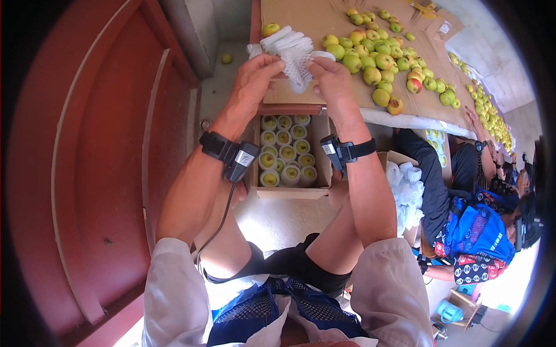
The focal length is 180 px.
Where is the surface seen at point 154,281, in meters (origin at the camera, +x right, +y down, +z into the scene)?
(-0.175, 0.147, 0.179)

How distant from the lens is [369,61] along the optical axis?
0.434m

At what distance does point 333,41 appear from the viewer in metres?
0.426

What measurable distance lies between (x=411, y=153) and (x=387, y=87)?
386mm

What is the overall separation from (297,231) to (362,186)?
0.585 m

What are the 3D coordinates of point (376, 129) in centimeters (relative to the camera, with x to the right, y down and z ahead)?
(57.8, -29.2, 88.6)

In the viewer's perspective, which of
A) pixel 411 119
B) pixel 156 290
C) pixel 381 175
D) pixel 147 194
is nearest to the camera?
pixel 156 290

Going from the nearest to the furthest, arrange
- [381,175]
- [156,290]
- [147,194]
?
1. [156,290]
2. [381,175]
3. [147,194]

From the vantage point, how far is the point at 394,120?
462mm

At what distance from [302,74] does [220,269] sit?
47.0cm

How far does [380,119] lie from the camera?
0.454 m

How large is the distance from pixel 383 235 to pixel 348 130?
7.85 inches

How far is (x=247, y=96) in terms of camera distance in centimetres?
25.1

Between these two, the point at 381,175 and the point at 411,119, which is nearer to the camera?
the point at 381,175

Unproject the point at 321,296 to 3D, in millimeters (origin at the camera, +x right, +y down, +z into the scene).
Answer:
(93, 242, 302)

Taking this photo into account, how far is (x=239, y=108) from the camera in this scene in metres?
0.253

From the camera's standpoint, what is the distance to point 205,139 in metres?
0.253

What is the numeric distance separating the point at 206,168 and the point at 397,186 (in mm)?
733

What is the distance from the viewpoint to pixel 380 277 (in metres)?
0.210

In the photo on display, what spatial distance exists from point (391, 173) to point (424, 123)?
0.253m

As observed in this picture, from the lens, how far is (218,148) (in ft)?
0.838

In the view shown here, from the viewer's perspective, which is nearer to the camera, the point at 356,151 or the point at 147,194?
the point at 356,151
